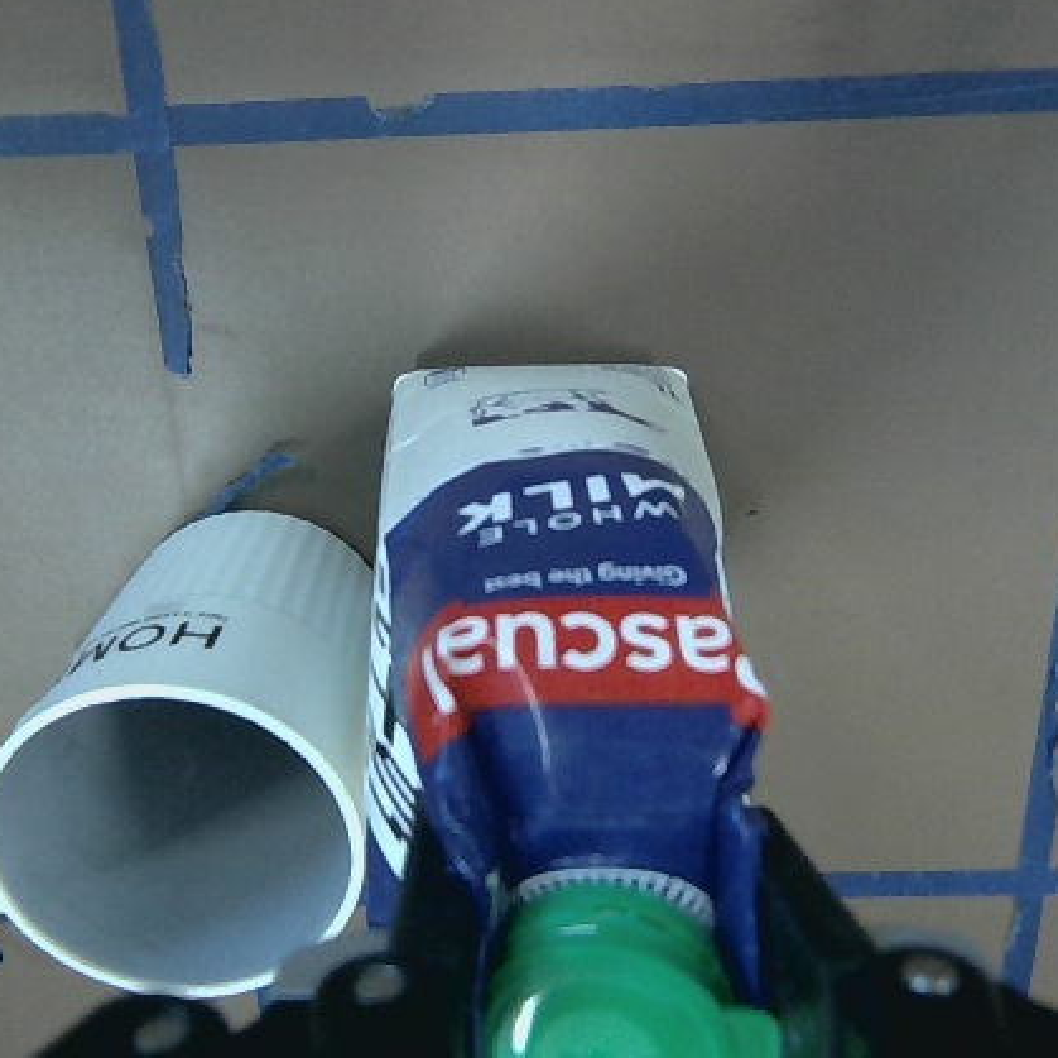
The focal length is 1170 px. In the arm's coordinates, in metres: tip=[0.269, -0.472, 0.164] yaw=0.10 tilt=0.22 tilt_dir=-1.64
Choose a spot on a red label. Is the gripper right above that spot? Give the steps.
Red label: at (612, 647)
Going straight down, the gripper lands at: (579, 478)
Gap right in the picture ≈ 0.001 m
Gap up in the picture ≈ 0.034 m, ignoring height (the point only appears below the landing spot because of the viewpoint)
Picture right, in the arm's axes = (cos(yaw), sin(yaw)) = (cos(0.10), sin(0.10)) = (0.995, 0.100)
Picture up, in the arm's axes = (-sin(yaw), cos(yaw)) = (-0.100, 0.995)
Move = gap right × picture right + gap up × picture up = 0.001 × (0.995, 0.100) + 0.034 × (-0.100, 0.995) = (-0.002, 0.034) m
Goal = tip + move = (0.269, -0.472) + (-0.002, 0.034) = (0.267, -0.438) m
Distance to move = √((-0.002)² + 0.034²) = 0.034 m
Lined up (within 0.02 m)? 0.034 ≥ 0.02, so no
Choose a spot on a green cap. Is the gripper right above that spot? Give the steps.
Green cap: at (612, 970)
Going straight down, the gripper lands at: (579, 478)
Gap right in the picture ≈ 0.000 m
Gap up in the picture ≈ 0.011 m, ignoring height (the point only appears below the landing spot because of the viewpoint)
Picture right, in the arm's axes = (cos(yaw), sin(yaw)) = (cos(0.10), sin(0.10)) = (0.995, 0.100)
Picture up, in the arm's axes = (-sin(yaw), cos(yaw)) = (-0.100, 0.995)
Move = gap right × picture right + gap up × picture up = 0.000 × (0.995, 0.100) + 0.011 × (-0.100, 0.995) = (-0.001, 0.011) m
Goal = tip + move = (0.269, -0.472) + (-0.001, 0.011) = (0.268, -0.461) m
Distance to move = √((-0.001)² + 0.011²) = 0.011 m
Lined up (within 0.02 m)? 0.011 < 0.02, so yes
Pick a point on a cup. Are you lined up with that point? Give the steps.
Cup: at (162, 824)
Going straight down, the gripper lands at: (579, 478)
Gap right in the picture ≈ -0.110 m
Gap up in the picture ≈ -0.079 m
Picture right, in the arm's axes = (cos(yaw), sin(yaw)) = (cos(0.10), sin(0.10)) = (0.995, 0.100)
Picture up, in the arm's axes = (-sin(yaw), cos(yaw)) = (-0.100, 0.995)
Move = gap right × picture right + gap up × picture up = -0.110 × (0.995, 0.100) + (-0.079) × (-0.100, 0.995) = (-0.102, -0.090) m
Goal = tip + move = (0.269, -0.472) + (-0.102, -0.090) = (0.167, -0.562) m
Distance to move = √((-0.102)² + (-0.090)²) = 0.136 m
Lined up (within 0.02 m)? 0.136 ≥ 0.02, so no
